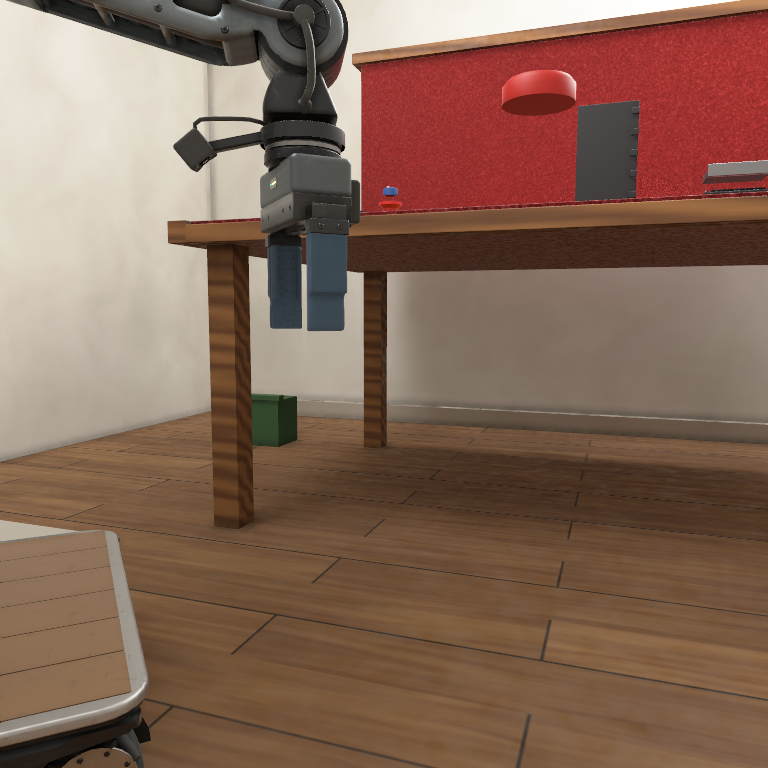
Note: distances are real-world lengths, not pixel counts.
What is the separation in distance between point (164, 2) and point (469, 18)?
9.015 feet

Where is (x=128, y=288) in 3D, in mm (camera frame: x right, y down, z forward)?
(-1099, -411, 2827)

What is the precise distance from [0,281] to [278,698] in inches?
76.70

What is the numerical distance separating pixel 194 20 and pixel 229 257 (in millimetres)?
1031

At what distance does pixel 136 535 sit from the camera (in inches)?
60.05

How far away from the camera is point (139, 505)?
69.36 inches

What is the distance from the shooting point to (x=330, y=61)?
51.5 cm

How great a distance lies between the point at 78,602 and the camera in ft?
2.802

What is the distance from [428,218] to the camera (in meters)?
1.284

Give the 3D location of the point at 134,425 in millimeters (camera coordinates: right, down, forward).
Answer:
(-1099, 183, 2895)

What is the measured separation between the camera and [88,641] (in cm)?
75.3

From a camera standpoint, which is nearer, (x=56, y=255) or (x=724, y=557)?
(x=724, y=557)

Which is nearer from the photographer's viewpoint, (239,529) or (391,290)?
(239,529)

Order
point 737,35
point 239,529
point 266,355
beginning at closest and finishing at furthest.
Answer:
point 239,529 → point 737,35 → point 266,355

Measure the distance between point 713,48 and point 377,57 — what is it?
1181mm

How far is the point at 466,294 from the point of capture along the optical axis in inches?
117.17

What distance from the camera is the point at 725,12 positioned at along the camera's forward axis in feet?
7.010

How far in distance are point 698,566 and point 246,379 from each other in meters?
1.071

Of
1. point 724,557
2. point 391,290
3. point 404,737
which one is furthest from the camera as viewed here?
point 391,290

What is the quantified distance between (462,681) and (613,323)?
2153 mm

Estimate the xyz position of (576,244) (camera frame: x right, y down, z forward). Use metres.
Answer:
(0.437, -0.317, 1.492)

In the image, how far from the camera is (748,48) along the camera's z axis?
7.029 ft

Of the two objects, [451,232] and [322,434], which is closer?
[451,232]
